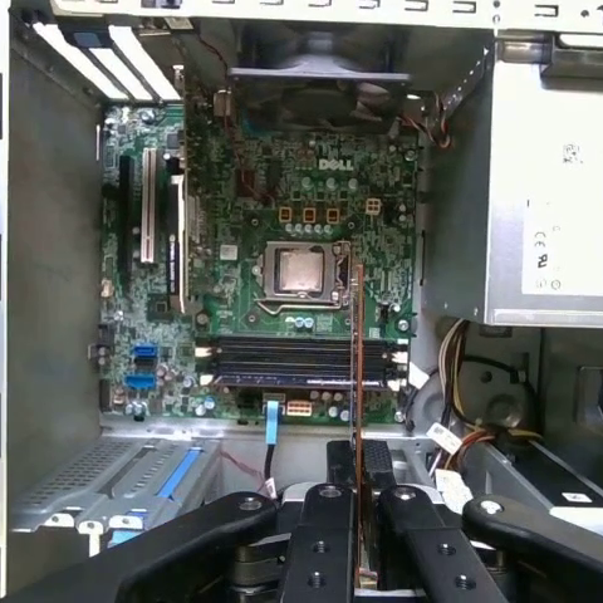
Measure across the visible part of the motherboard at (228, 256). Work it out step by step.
Physical size ≈ 24.3 cm
Opposite edges: (102, 250), (412, 266)
Apparent size = √((412 − 102)² + (266 − 250)²) = 310 px
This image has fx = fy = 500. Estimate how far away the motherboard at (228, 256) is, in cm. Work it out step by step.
Distance from the camera = focal length × physical size ÷ apparent size = 500 × 24.3 ÷ 310 = 39.2 cm
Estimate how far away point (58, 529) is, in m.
0.252
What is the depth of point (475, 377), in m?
0.402
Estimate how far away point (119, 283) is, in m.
0.388
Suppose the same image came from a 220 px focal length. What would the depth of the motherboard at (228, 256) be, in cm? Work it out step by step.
Distance from the camera = focal length × physical size ÷ apparent size = 220 × 24.3 ÷ 310 = 17.2 cm
